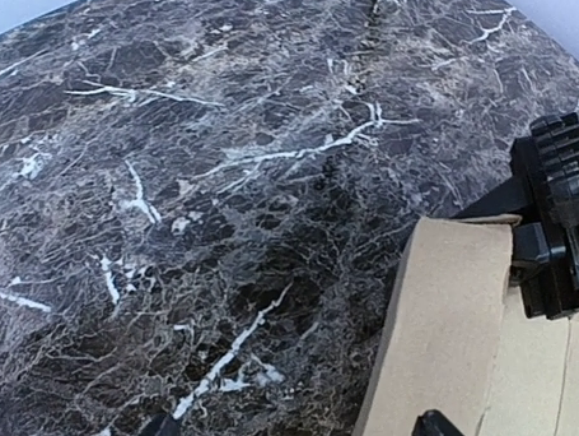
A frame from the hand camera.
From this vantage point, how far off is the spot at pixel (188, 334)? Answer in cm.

roughly 29.8 centimeters

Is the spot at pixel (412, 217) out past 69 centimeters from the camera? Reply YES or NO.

NO

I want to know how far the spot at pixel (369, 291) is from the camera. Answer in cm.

roughly 32.8 centimeters

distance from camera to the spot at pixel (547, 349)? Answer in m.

roughly 0.266 meters

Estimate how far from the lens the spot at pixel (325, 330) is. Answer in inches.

roughly 12.2 inches

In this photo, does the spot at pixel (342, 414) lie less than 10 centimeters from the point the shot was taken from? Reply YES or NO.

NO

